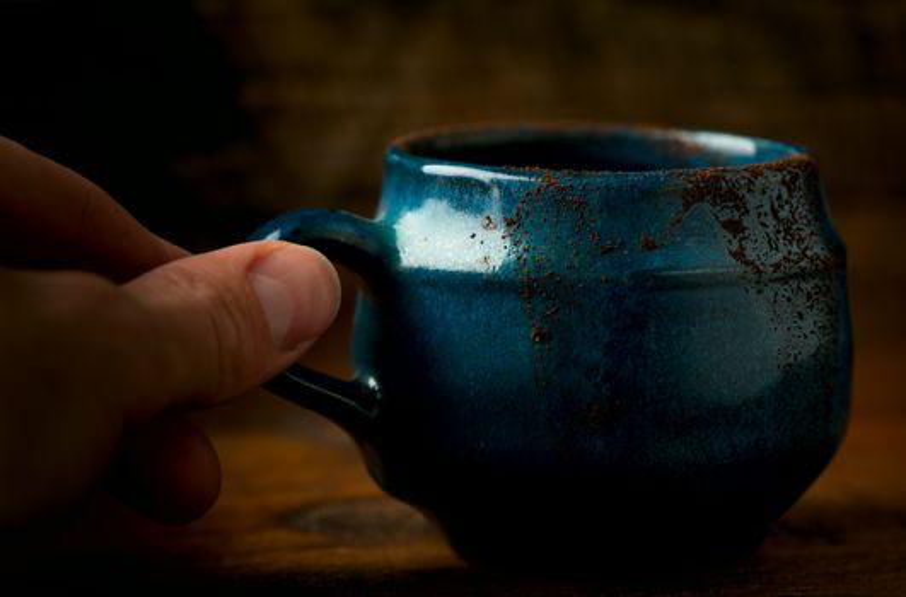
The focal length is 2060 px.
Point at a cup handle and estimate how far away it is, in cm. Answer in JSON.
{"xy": [372, 272], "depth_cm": 35.5}
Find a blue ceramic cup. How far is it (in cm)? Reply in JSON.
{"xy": [592, 336], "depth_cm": 33.7}
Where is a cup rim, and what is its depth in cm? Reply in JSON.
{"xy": [584, 128], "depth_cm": 41.0}
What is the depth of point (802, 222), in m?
0.353
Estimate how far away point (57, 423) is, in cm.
29.1
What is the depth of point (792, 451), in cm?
34.9
